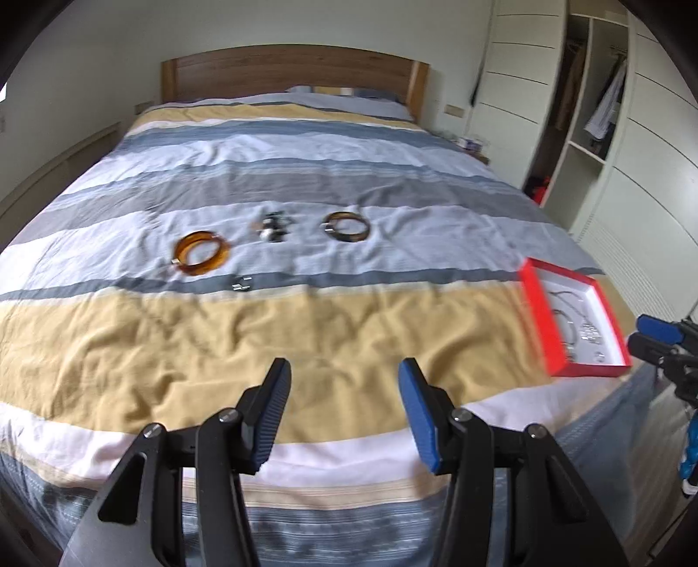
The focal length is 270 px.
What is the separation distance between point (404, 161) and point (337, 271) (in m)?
0.553

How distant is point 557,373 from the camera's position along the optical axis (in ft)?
0.835

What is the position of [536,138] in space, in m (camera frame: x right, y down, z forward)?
(1.170, -0.951, 1.112)

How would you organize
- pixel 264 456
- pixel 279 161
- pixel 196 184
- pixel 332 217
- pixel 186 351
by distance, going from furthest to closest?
pixel 279 161 → pixel 196 184 → pixel 332 217 → pixel 186 351 → pixel 264 456

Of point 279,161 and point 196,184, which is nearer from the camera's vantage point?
point 196,184

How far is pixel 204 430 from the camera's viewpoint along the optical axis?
0.064m

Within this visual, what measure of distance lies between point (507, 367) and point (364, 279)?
0.677 ft

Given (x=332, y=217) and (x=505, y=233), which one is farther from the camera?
(x=505, y=233)

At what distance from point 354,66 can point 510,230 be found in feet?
5.329

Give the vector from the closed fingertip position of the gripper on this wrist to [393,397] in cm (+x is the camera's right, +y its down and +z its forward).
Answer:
(4.3, 5.6, 9.1)

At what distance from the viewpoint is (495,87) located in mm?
1304

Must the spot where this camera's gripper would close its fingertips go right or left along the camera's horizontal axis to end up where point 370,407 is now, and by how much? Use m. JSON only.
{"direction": "right", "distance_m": 0.022}

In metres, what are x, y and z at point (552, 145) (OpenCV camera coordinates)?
(1.322, -0.941, 1.118)

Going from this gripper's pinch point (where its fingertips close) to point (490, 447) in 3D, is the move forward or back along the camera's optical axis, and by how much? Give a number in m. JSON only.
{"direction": "back", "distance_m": 0.073}

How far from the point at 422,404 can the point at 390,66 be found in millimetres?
2040

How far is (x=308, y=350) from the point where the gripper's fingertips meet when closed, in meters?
0.126

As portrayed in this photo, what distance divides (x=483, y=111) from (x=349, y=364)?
87.83 inches

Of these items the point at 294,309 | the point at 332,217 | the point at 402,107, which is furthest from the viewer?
the point at 402,107

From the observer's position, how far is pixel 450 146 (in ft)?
3.407

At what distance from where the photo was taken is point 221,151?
25.58 inches

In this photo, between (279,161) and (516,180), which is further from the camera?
(516,180)

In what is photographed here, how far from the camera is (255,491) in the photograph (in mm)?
141

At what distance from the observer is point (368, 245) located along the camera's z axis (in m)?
0.382

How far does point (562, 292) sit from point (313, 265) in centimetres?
45.1

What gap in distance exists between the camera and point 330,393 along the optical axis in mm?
213

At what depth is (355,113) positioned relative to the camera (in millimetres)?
1275

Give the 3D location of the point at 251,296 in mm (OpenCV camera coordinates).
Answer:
(-104, 3, 287)
